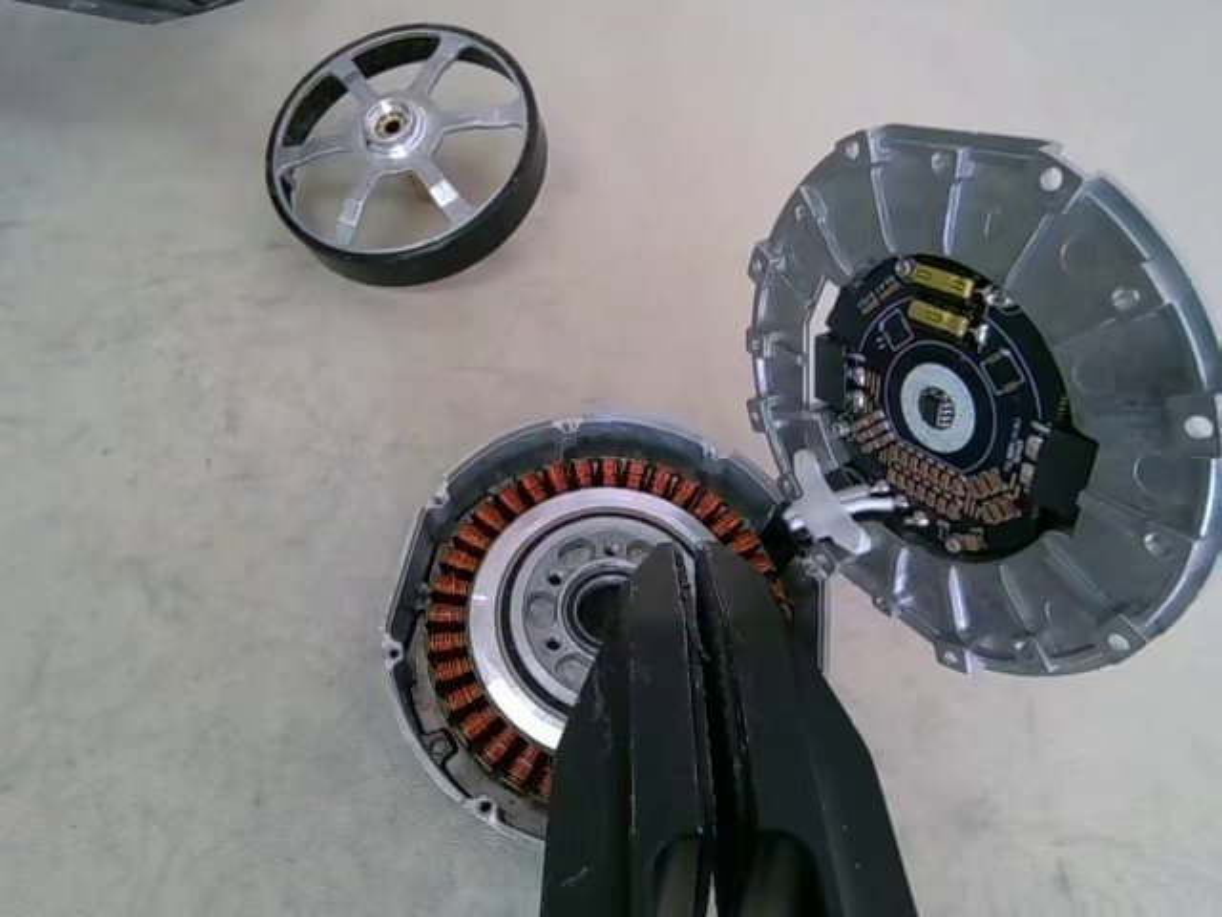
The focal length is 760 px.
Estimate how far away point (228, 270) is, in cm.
19.9
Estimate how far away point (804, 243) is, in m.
0.122
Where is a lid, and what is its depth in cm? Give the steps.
Position in the image: (982, 342)
Edges: (984, 136), (984, 667)
Size in the image = 667 - 136 = 531 px
Real size ≈ 7.3 cm
Distance = focal length · real size / size in the image = 760 · 7.3 / 531 = 10.4 cm
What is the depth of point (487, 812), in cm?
12.0
